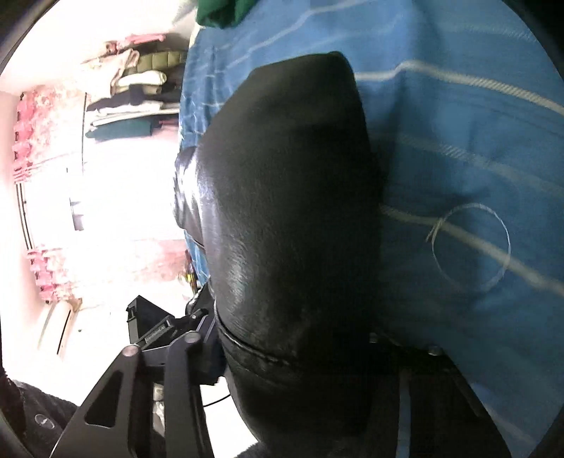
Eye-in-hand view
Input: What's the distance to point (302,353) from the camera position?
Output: 6.0 centimeters
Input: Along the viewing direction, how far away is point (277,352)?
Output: 6.3 centimeters
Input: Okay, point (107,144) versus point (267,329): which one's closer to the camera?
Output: point (267,329)
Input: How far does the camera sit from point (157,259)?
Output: 244.3 centimeters
